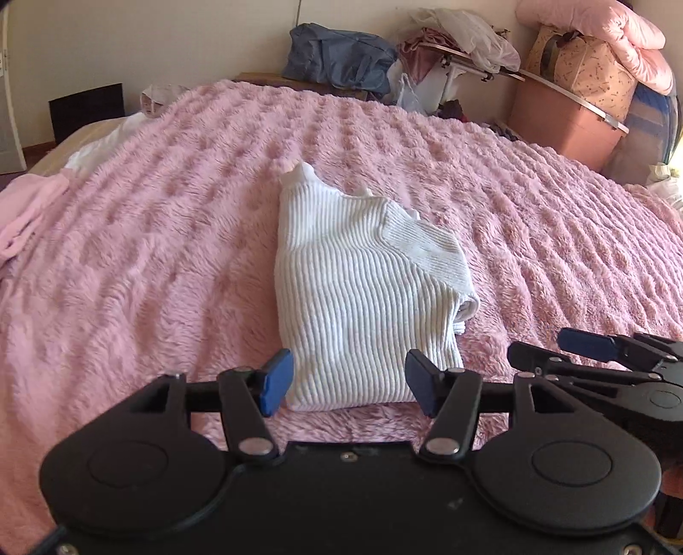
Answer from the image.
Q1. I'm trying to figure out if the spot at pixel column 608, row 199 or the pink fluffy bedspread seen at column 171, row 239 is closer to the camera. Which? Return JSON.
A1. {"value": "pink fluffy bedspread seen at column 171, row 239"}

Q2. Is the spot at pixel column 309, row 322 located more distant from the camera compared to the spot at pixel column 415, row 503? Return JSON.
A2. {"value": true}

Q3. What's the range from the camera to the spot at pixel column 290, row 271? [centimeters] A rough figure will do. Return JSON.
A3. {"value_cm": 29}

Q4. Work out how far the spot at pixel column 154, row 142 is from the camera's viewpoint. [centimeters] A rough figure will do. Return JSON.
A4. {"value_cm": 48}

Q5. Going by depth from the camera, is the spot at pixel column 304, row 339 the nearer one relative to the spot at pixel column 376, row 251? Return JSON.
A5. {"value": true}

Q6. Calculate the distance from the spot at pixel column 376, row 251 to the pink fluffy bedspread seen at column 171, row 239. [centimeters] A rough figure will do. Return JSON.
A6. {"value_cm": 24}

